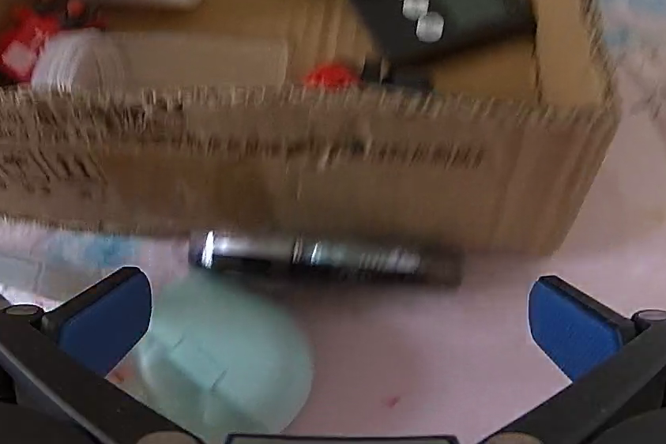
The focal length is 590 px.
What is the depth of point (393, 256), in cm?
17.9
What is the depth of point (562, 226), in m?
0.176
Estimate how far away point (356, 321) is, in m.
0.188
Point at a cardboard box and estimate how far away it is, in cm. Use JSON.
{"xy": [252, 152], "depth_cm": 16.1}
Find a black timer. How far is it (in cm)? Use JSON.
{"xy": [441, 6], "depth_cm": 24.1}
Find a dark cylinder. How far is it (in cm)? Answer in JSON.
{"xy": [322, 255], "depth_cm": 17.2}
